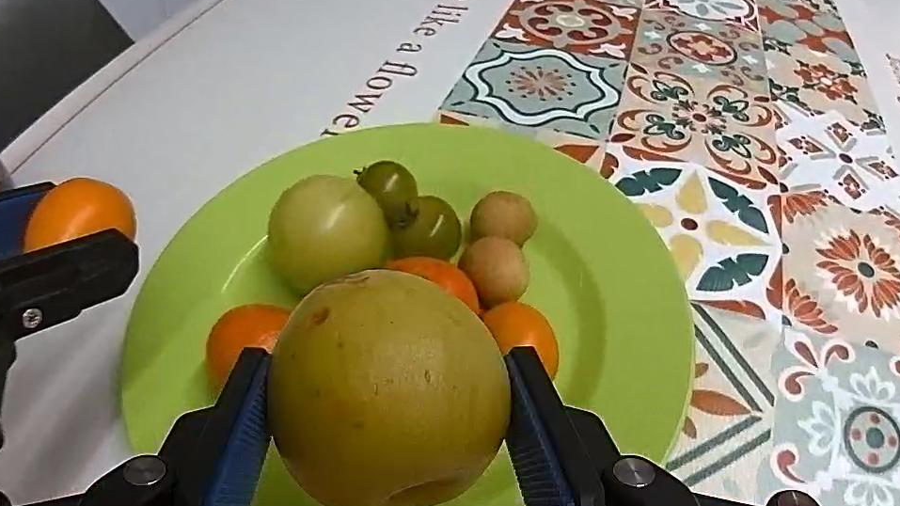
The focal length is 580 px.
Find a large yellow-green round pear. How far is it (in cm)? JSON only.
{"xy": [391, 388], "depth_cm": 9.1}
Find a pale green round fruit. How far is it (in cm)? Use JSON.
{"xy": [327, 230], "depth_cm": 21.4}
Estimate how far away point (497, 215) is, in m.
0.226
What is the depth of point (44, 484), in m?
0.186
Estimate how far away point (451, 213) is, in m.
0.231
